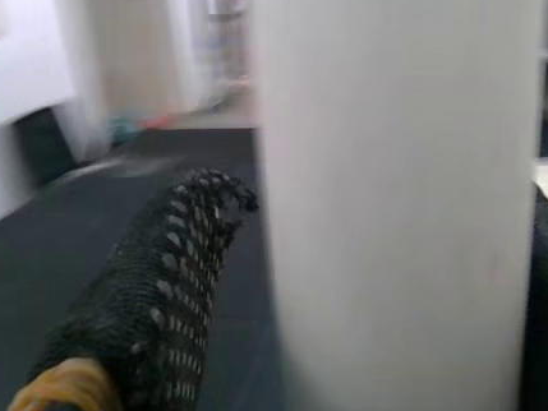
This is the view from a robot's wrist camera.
Quick one: depth of point [461, 391]?

approximately 6.3 centimeters

please estimate depth for point [509, 364]

approximately 6.4 centimeters

Is the distance from the camera to point [226, 189] greater than the distance to point [374, 166]? Reply YES or NO.

YES

Is point [363, 342] at less than 5 centimeters from the camera? Reply YES or NO.

NO

Along the viewing direction, how far away is point [143, 272]?

approximately 6.7 centimeters

